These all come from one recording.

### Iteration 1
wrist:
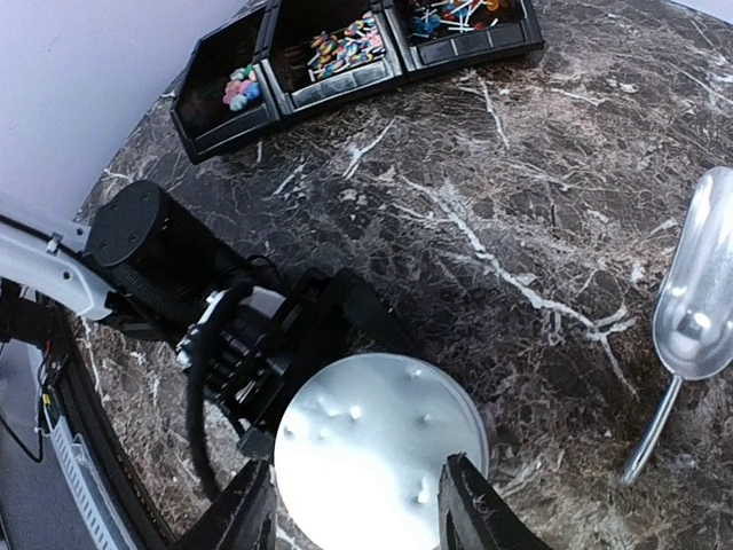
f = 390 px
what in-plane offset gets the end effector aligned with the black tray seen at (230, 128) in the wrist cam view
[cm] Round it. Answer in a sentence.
Shift it 13cm to the left and 6cm up.

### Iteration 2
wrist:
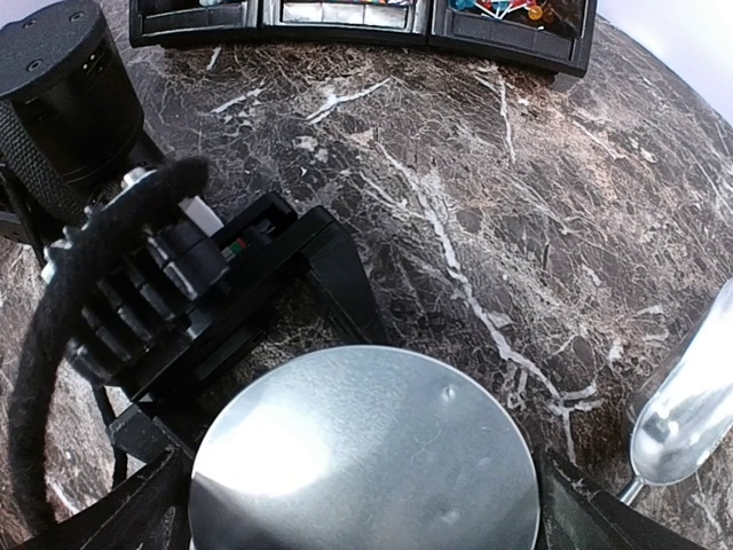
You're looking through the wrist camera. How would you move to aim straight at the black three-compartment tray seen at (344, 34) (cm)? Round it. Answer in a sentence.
1cm to the left and 14cm up should do it.
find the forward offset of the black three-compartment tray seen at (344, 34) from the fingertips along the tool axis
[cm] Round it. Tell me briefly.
Approx. 23cm.
